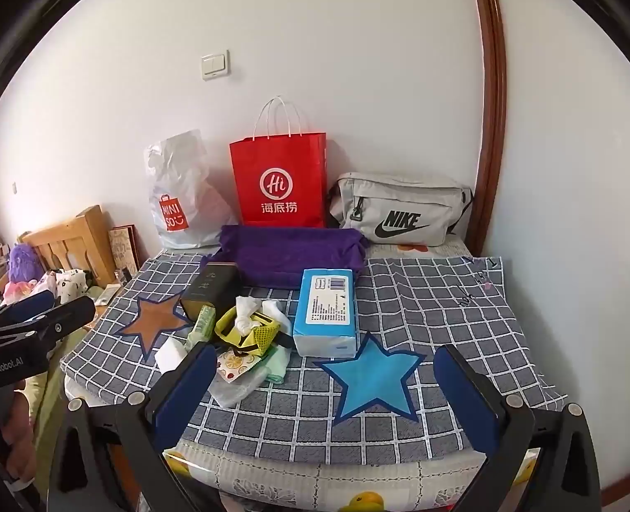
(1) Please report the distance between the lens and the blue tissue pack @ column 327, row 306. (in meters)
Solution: around 0.387 m
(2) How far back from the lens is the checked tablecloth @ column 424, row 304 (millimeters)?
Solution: around 452 mm
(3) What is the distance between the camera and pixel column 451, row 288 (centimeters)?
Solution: around 48.7 cm
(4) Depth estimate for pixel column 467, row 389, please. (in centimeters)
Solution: around 6.9 cm
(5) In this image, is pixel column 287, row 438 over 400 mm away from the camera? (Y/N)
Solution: N
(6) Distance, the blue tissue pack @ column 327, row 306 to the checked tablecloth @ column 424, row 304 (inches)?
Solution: around 8.0 in
